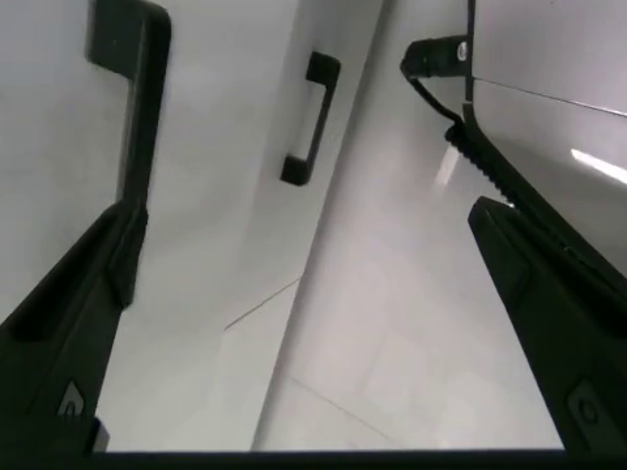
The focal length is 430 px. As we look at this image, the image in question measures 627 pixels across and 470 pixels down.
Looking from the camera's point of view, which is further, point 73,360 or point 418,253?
point 418,253

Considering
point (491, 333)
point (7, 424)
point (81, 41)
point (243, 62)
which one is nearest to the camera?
point (7, 424)

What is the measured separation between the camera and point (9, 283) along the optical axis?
0.155m

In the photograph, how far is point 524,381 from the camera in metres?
0.488

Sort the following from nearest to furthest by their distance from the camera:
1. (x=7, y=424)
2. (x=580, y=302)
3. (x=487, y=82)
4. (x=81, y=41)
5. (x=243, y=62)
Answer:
1. (x=7, y=424)
2. (x=580, y=302)
3. (x=81, y=41)
4. (x=243, y=62)
5. (x=487, y=82)

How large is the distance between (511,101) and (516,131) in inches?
0.74

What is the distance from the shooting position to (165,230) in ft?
0.710

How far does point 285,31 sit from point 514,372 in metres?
0.433

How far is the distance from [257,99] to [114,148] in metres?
0.096

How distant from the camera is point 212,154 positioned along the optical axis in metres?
0.226

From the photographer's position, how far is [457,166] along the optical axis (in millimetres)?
464

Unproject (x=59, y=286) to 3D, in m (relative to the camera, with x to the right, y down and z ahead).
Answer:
(-0.053, 0.011, 0.085)

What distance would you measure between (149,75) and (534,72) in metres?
0.223

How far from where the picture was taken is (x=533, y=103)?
27.0 cm

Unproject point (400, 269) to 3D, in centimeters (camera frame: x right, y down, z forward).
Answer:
(10.2, 4.1, 51.5)

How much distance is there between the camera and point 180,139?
20.1 centimetres

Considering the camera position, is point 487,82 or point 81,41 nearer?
point 81,41

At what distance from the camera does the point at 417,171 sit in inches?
18.94

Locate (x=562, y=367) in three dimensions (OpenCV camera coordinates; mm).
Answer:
(51, 27, 91)

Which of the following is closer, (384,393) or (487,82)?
(487,82)

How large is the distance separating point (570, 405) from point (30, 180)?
0.566 feet

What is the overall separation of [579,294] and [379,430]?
0.557 meters

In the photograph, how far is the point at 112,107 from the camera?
163mm
